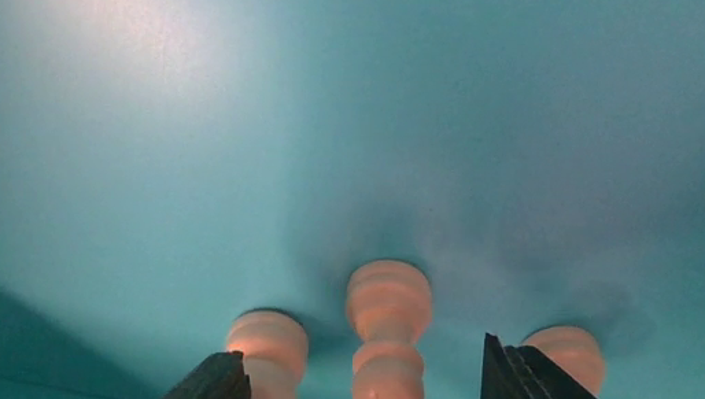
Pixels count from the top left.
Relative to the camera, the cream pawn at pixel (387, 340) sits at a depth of 10 centimeters.
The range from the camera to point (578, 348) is 11 centimeters.
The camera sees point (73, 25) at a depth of 9 centimeters.
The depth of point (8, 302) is 12 centimeters.
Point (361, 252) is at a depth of 11 centimeters.
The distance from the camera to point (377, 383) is 9 centimeters.
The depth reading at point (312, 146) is 10 centimeters.
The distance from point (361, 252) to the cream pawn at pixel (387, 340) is 2 centimeters.
